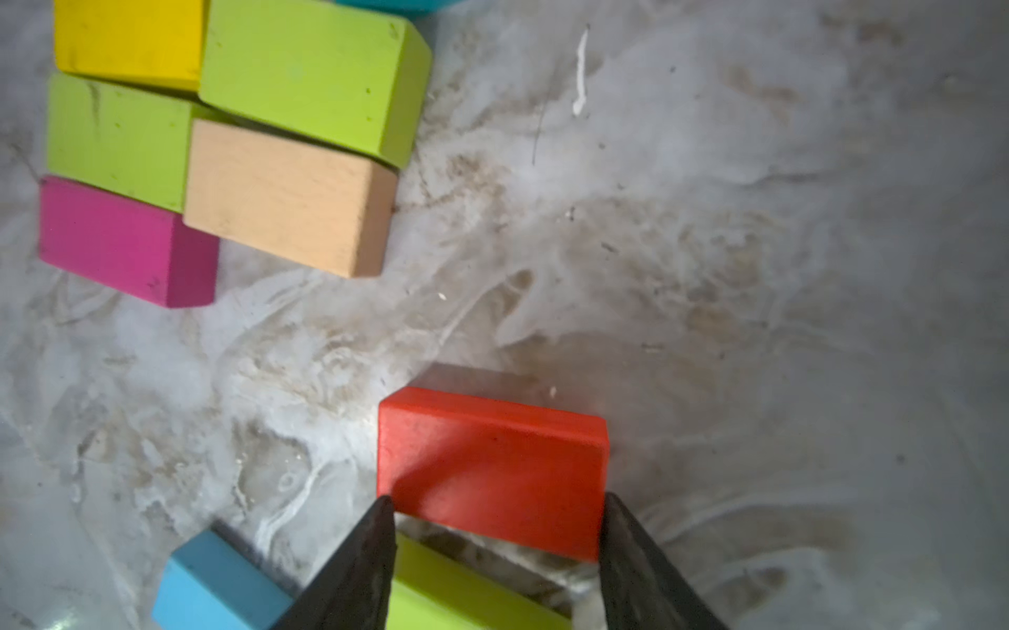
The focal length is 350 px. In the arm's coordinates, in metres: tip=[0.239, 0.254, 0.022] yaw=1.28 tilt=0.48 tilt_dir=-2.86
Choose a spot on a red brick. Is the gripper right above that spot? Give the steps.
Red brick: pixel (492, 469)
Spot straight below the gripper: (499, 514)
Gap right in the image: about 0.000 m
Gap up in the image: about 0.016 m
Image right, in the arm's axes = (cos(yaw), sin(yaw)) = (cos(1.28), sin(1.28)) = (0.287, 0.958)
Image up, in the arm's axes = (-sin(yaw), cos(yaw)) = (-0.958, 0.287)
Move = gap right * image right + gap up * image up = 0.000 * (0.287, 0.958) + 0.016 * (-0.958, 0.287) = (-0.015, 0.005) m
New position = tip + move = (0.239, 0.254) + (-0.015, 0.005) = (0.224, 0.259) m
Length of the move = sqrt((-0.015)^2 + 0.005^2) = 0.016 m
Lined up (within 0.02 m)? 0.016 < 0.02, so yes
